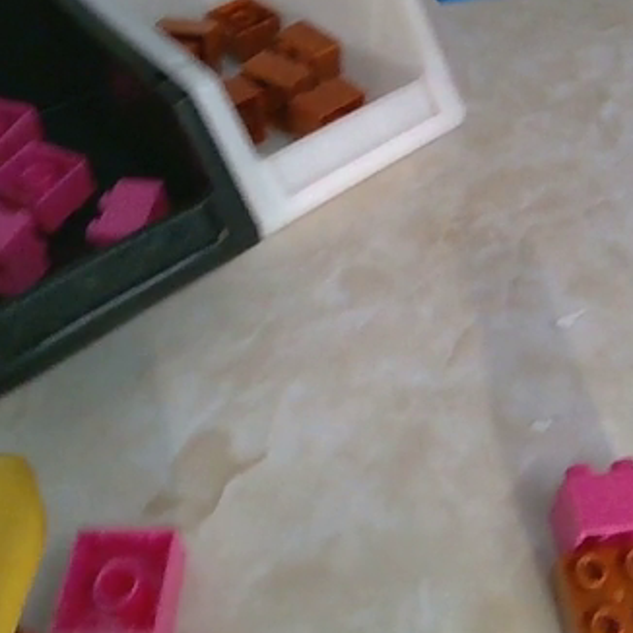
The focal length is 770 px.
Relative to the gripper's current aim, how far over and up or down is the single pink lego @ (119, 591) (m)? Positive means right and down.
-0.091, 0.130
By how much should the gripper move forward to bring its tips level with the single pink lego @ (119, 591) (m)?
0.087
